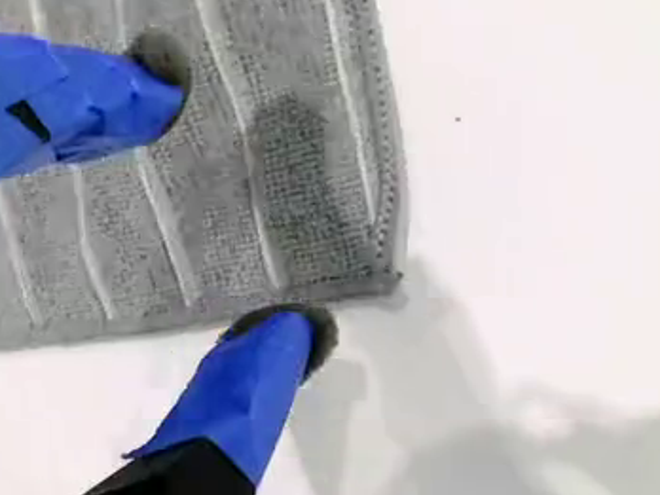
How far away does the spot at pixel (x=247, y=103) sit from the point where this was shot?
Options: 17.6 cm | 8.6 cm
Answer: 17.6 cm
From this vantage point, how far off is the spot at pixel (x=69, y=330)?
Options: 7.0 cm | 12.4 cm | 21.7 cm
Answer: 21.7 cm
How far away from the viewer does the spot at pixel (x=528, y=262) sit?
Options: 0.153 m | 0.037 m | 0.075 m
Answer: 0.153 m
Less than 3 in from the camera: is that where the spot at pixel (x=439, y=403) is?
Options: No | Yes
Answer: No
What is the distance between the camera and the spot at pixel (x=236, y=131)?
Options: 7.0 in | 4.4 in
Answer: 7.0 in
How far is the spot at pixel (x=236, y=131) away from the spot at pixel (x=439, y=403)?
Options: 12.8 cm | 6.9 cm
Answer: 6.9 cm
